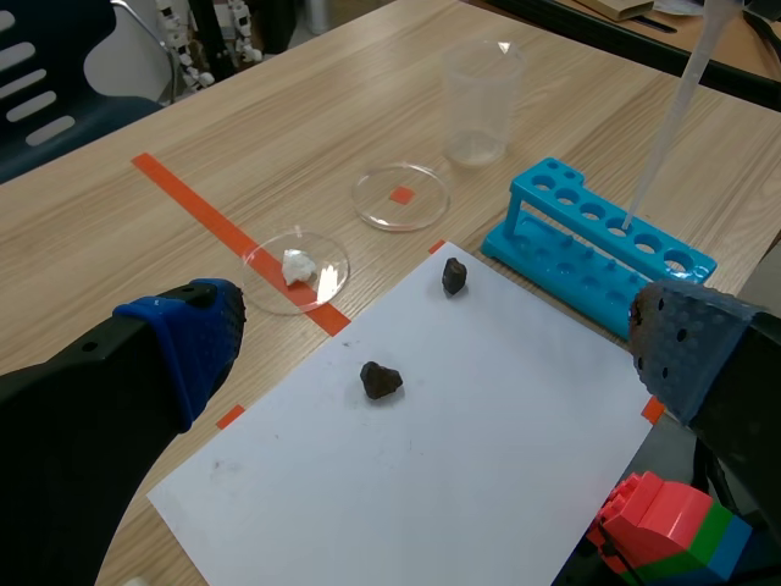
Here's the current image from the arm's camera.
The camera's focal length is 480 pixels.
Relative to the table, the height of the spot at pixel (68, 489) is 24.0 cm.
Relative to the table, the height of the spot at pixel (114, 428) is 23.7 cm.
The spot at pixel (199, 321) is 23.1 cm above the table.
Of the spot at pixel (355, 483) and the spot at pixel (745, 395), the spot at pixel (355, 483) is lower.
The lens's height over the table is 30.9 cm.
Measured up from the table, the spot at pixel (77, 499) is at 23.7 cm.
